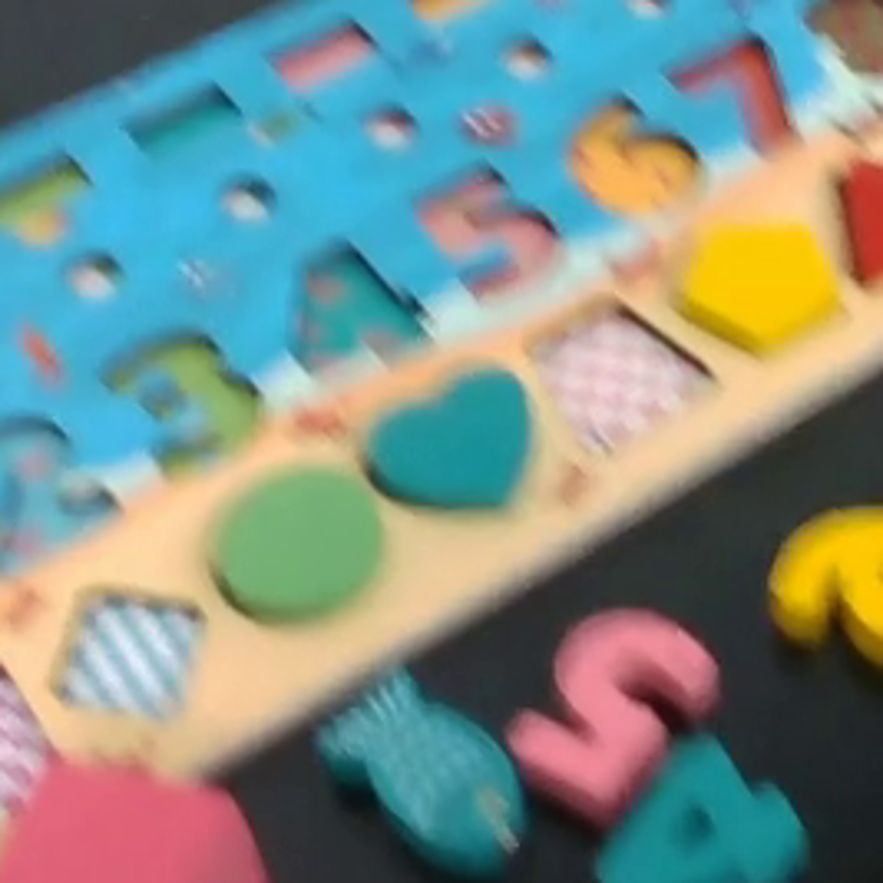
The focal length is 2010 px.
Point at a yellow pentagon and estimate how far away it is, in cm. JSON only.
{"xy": [755, 286], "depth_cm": 43.9}
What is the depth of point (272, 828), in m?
0.368
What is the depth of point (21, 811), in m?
0.336
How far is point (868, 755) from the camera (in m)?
0.374
